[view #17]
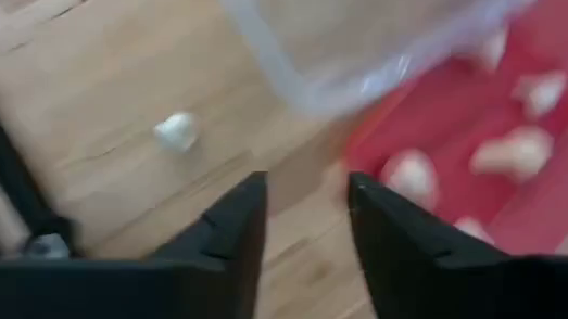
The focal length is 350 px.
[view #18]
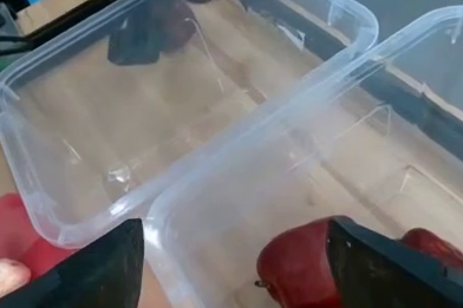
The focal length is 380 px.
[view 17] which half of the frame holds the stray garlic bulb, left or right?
right
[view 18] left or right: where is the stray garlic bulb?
left
